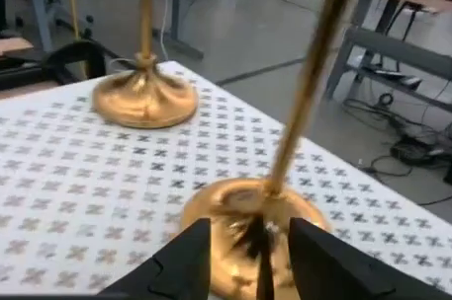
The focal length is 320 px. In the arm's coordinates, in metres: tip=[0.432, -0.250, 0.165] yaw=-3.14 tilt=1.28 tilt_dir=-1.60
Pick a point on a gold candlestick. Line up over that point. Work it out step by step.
Gold candlestick: at (260, 238)
Going straight down, the gripper lands at: (241, 258)
Gap right in the picture ≈ 0.007 m
Gap up in the picture ≈ 0.006 m
Picture right, in the arm's axes = (cos(yaw), sin(yaw)) = (cos(-3.14), sin(-3.14)) = (-1.000, -0.002)
Picture up, in the arm's axes = (-sin(yaw), cos(yaw)) = (0.002, -1.000)
Move = gap right × picture right + gap up × picture up = 0.007 × (-1.000, -0.002) + 0.006 × (0.002, -1.000) = (-0.007, -0.006) m
Target = tip + move = (0.432, -0.250) + (-0.007, -0.006) = (0.425, -0.256) m
Length of the move = √((-0.007)² + (-0.006)²) = 0.009 m
Lined up already (within 0.02 m)? 0.009 < 0.02, so yes
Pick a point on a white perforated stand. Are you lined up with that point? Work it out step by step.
White perforated stand: at (29, 207)
Going straight down, the gripper lands at: (241, 258)
Gap right in the picture ≈ -0.087 m
Gap up in the picture ≈ 0.021 m
Picture right, in the arm's axes = (cos(yaw), sin(yaw)) = (cos(-3.14), sin(-3.14)) = (-1.000, -0.002)
Picture up, in the arm's axes = (-sin(yaw), cos(yaw)) = (0.002, -1.000)
Move = gap right × picture right + gap up × picture up = -0.087 × (-1.000, -0.002) + 0.021 × (0.002, -1.000) = (0.087, -0.021) m
Target = tip + move = (0.432, -0.250) + (0.087, -0.021) = (0.519, -0.271) m
Length of the move = √(0.087² + (-0.021)²) = 0.089 m
Lined up (within 0.02 m)? 0.089 ≥ 0.02, so no
